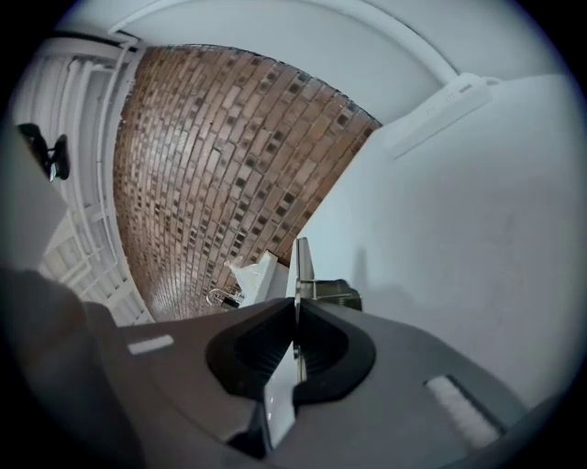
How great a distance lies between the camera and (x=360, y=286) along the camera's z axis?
0.553 feet

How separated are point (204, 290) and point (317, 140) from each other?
4.617ft

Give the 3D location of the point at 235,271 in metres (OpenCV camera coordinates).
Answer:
(-0.336, 0.231, 0.704)

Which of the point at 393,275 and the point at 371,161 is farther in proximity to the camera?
the point at 371,161

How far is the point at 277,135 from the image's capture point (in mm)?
517

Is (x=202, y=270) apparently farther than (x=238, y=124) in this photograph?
Yes

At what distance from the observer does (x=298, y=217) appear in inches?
26.58

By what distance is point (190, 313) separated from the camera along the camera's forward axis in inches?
54.11

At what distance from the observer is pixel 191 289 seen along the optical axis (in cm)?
108.9

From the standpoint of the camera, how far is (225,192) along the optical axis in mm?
649

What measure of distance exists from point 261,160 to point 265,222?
0.980 ft

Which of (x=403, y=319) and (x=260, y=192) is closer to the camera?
(x=403, y=319)

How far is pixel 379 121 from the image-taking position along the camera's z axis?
1.436 feet

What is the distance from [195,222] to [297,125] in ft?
2.539

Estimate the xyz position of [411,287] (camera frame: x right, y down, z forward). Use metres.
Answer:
(0.110, 0.056, 0.105)

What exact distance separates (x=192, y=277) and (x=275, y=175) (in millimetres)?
1110

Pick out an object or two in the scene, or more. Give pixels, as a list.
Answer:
- blade (302, 260)

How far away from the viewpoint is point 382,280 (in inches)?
5.62
